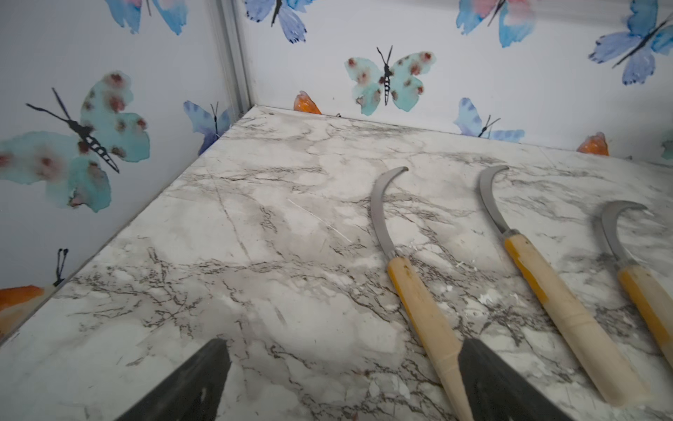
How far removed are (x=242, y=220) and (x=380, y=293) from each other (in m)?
0.155

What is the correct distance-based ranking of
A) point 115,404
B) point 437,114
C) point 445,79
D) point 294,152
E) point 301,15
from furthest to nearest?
point 437,114 > point 445,79 > point 301,15 > point 294,152 > point 115,404

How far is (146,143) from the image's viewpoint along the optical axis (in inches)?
12.39

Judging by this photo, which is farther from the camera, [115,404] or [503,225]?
[503,225]

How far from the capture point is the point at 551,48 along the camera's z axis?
0.361 m

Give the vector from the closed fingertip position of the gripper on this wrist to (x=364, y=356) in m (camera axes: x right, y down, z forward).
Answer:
(0.017, 0.041, 0.069)

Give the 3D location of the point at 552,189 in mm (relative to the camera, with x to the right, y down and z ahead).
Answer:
(287, -32, 318)

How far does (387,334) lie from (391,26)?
0.417 meters

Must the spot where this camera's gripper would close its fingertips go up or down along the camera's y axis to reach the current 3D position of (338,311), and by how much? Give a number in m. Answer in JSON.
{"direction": "down", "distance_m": 0.020}

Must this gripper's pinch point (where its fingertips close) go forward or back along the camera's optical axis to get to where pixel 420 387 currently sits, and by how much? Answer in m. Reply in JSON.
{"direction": "forward", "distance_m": 0.057}

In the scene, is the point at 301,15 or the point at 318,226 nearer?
the point at 318,226

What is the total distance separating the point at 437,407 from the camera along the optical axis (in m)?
0.146

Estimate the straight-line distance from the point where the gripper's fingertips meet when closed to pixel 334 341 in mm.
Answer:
83

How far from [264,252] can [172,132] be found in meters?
0.264

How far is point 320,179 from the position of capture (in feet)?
0.995

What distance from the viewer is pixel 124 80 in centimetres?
28.0

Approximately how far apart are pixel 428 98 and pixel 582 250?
1.022 ft

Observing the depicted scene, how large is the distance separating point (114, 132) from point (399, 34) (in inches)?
16.36

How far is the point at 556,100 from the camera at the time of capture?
0.399 m

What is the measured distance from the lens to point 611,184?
33.5cm

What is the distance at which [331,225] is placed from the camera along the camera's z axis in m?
0.249

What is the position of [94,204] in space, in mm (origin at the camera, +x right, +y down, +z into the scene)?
(-274, -11, 264)

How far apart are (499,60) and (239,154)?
0.429 meters

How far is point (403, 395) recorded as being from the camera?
0.149 meters

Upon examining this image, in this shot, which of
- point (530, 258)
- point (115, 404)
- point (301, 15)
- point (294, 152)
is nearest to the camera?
point (115, 404)

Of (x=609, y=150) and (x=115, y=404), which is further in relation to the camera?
(x=609, y=150)

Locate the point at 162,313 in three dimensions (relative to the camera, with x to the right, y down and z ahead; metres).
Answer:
(-0.135, 0.070, 0.178)
